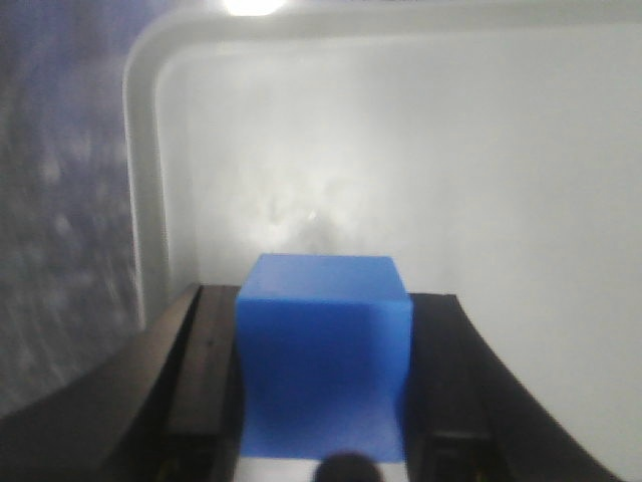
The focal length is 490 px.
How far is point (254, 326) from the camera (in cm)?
9.4
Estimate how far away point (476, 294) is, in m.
0.226
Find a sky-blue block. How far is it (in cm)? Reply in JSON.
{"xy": [324, 321], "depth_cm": 9.2}
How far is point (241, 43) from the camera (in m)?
0.219
